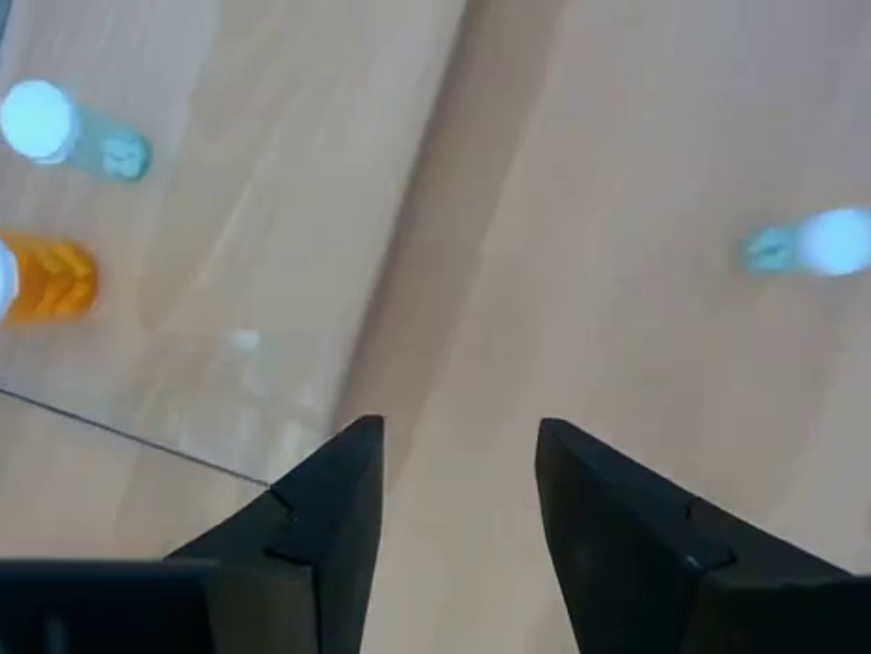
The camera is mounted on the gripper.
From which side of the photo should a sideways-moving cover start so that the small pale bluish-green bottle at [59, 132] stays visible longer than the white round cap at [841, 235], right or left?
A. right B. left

A

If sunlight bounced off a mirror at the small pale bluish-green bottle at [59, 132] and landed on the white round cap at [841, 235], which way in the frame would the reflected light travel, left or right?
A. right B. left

A

